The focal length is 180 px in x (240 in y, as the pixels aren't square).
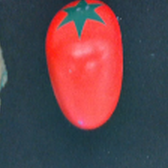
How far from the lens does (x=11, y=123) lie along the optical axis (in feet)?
0.540

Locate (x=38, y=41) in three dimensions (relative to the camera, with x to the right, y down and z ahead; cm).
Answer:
(-3.4, -2.4, 13.6)

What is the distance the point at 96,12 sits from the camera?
11.4 centimetres

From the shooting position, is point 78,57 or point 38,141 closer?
point 78,57

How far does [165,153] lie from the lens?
184 millimetres

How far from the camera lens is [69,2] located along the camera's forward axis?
127mm

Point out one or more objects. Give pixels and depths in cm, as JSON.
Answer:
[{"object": "toy tomato", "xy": [84, 62], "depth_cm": 11.1}]

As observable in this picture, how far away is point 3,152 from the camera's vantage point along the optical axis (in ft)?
0.582

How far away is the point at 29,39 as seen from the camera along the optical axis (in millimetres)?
136

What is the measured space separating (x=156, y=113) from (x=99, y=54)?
8.5cm

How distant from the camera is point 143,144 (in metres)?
0.179

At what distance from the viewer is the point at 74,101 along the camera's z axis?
121mm

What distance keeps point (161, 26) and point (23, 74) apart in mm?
108

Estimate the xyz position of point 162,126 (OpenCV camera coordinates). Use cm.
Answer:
(7.4, 3.0, 17.1)

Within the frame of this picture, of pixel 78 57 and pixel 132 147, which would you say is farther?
pixel 132 147

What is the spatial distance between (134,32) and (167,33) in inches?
0.97

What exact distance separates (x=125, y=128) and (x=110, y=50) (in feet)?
0.254

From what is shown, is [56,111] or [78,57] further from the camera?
[56,111]
